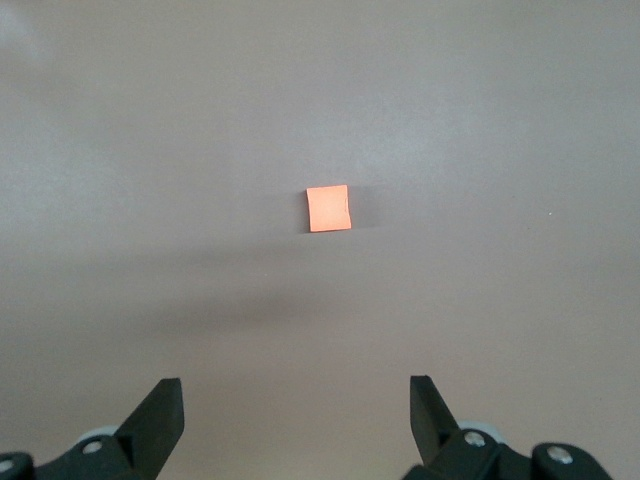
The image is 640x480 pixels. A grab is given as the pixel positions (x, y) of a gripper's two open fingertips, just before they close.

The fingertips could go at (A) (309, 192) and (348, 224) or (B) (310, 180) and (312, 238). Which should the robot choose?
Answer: B

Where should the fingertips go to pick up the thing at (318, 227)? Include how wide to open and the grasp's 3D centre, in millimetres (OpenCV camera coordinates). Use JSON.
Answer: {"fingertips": [[303, 210], [354, 206]], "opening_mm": 78, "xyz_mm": [10, -51, 598]}

